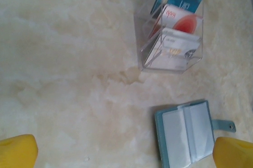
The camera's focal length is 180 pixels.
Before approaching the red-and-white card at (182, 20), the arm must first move 8.8 centimetres right and 3.6 centimetres up.
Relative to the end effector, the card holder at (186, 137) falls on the right.
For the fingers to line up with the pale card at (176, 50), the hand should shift 8.0 centimetres right.
